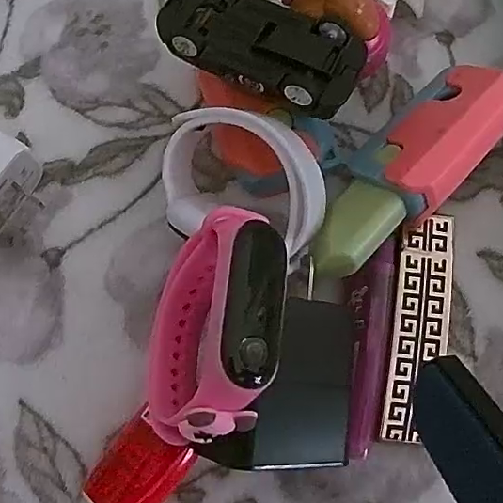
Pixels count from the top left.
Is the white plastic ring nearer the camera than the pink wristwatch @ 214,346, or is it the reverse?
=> pink wristwatch
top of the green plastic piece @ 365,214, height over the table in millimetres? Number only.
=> 27
